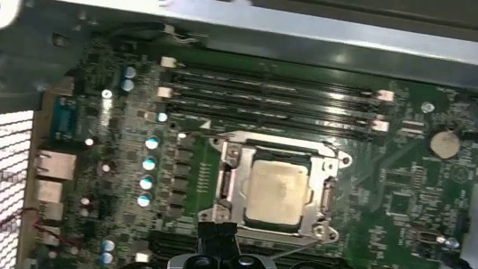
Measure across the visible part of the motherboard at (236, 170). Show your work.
Physical size: about 30.5 cm
Edges: (37, 162), (472, 180)
Size in the image = sqrt((472 - 37)^2 + (180 - 162)^2) = 435 px
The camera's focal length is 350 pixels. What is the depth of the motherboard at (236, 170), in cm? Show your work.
Depth = focal length * physical size / size in the image = 350 * 30.5 / 435 = 24.5 cm
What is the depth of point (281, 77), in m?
0.250
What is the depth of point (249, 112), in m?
0.251
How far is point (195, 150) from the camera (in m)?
0.253
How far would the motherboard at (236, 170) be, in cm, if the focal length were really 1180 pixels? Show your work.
Depth = focal length * physical size / size in the image = 1180 * 30.5 / 435 = 82.7 cm
